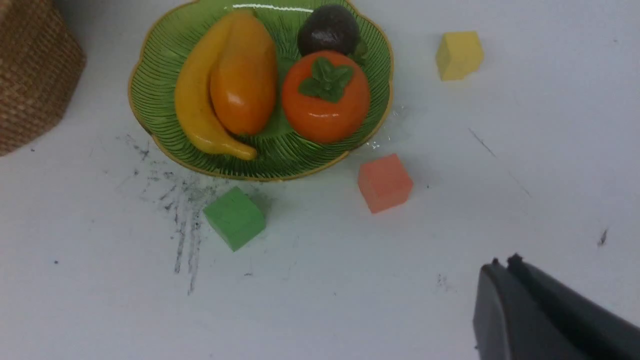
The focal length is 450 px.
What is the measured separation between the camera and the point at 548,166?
0.45 m

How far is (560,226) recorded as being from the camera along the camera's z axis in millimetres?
415

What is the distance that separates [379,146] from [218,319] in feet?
0.72

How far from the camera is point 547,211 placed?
1.387ft

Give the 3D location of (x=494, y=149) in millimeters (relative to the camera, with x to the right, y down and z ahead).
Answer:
(165, -39, 456)

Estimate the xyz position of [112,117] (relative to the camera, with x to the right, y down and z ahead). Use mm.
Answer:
(-219, -71, 460)

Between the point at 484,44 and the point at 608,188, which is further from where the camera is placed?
the point at 484,44

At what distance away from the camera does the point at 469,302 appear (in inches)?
14.83

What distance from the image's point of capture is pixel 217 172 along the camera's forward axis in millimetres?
402

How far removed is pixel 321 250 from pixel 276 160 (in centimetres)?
10.1

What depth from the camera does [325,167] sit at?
39.4 cm

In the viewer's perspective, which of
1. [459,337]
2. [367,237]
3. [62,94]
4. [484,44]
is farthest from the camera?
[484,44]

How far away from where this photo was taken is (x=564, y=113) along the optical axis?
0.48 m

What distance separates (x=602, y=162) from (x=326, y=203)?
27.9 cm

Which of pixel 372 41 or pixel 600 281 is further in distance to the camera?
pixel 372 41

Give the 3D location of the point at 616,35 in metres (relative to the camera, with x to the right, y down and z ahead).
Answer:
(0.342, -0.182, 0.541)

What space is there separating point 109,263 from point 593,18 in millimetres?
600

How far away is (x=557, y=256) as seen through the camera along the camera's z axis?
401mm

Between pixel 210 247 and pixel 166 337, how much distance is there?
80mm

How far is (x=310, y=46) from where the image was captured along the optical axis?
0.45 meters

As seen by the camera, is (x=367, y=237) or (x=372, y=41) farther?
(x=372, y=41)

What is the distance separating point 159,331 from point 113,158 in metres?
0.18

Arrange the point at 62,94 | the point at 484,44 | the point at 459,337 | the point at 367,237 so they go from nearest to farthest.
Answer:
the point at 459,337
the point at 367,237
the point at 62,94
the point at 484,44
